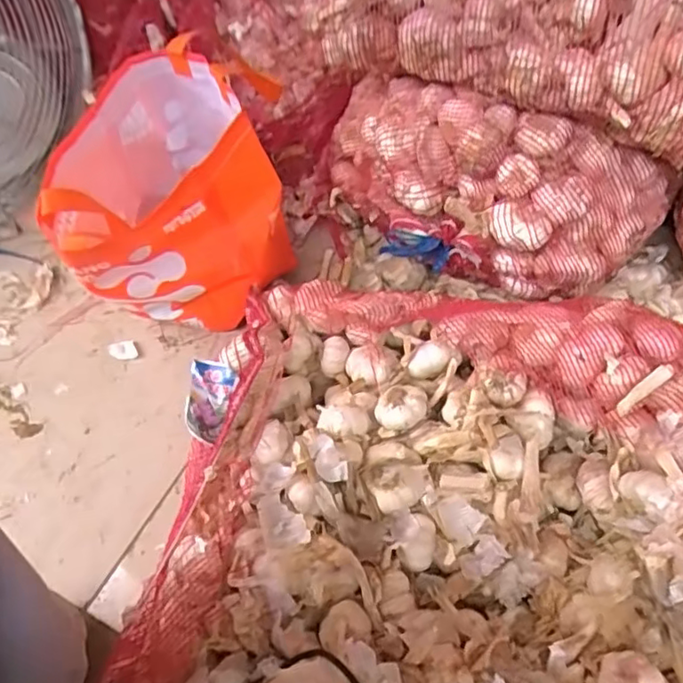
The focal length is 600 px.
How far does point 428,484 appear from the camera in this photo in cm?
51.9

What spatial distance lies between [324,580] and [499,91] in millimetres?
467

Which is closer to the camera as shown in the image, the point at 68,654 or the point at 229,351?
the point at 68,654

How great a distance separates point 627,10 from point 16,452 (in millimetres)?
742

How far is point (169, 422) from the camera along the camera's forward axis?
68.0 centimetres

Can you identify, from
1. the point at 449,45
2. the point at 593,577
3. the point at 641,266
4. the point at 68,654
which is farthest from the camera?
the point at 641,266

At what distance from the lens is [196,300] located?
0.707 meters

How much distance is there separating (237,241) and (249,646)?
0.416 meters

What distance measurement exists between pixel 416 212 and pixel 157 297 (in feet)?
0.996

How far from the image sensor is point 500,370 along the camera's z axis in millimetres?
543

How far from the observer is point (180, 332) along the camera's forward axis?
29.36 inches

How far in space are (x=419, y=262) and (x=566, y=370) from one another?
266 millimetres

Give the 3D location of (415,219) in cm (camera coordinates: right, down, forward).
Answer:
(8.3, -13.7, 66.5)

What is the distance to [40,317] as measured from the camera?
2.542 ft

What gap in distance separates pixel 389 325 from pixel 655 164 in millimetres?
322

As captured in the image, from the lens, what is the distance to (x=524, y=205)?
0.595 meters

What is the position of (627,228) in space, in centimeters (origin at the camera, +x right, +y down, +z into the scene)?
(29.8, -11.8, 62.2)

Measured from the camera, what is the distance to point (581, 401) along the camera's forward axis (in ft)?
1.766

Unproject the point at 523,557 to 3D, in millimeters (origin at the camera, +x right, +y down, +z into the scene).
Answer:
(151, 179, 500)

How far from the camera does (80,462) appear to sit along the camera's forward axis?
65.7cm

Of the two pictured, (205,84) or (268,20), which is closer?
(205,84)

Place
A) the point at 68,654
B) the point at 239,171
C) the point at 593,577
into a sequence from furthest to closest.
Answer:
1. the point at 239,171
2. the point at 593,577
3. the point at 68,654

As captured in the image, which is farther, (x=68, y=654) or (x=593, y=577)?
(x=593, y=577)
